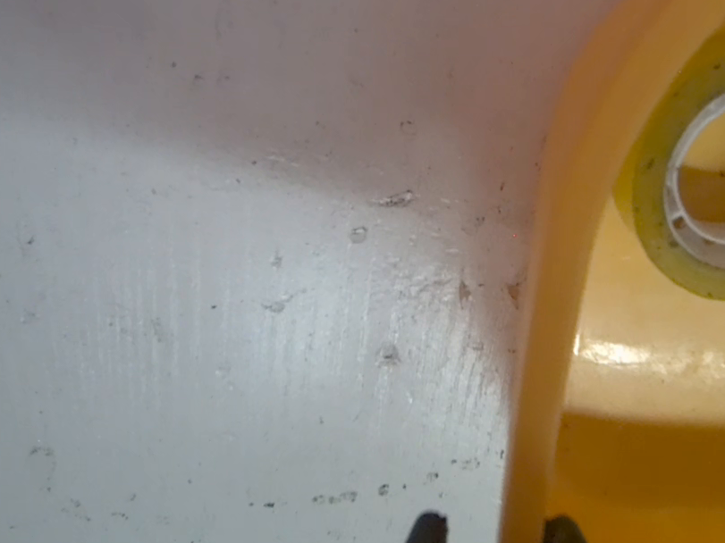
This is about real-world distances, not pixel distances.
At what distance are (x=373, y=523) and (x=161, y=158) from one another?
106 mm

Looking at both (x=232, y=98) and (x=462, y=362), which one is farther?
(x=462, y=362)

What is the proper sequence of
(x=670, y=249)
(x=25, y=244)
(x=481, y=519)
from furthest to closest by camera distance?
(x=481, y=519) > (x=25, y=244) > (x=670, y=249)

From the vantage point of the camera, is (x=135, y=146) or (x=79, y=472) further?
(x=79, y=472)

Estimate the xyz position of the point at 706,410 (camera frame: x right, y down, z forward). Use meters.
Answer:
(0.091, 0.035, 0.147)

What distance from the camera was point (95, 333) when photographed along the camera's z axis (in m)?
0.157

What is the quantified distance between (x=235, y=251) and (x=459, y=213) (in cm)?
5.1

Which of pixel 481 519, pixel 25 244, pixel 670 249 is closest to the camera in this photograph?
pixel 670 249

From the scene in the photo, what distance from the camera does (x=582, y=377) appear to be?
0.145m

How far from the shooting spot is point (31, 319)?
15.7cm

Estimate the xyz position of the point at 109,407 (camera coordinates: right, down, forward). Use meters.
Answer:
(-0.059, 0.030, 0.166)

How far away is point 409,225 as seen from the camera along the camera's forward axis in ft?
0.447

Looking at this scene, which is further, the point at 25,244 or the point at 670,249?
the point at 25,244

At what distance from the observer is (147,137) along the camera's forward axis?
0.135m

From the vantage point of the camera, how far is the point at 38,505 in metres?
0.182

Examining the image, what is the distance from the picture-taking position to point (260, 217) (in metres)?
0.140

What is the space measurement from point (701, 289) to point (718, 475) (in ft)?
0.212

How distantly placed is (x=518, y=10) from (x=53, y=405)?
0.461 feet

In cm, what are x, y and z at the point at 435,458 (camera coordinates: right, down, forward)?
(2.1, 4.6, 16.4)

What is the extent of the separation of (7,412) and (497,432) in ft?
0.393

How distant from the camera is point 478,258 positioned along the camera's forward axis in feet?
0.452

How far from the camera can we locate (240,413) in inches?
6.43

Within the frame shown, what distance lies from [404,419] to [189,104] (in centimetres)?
8.7
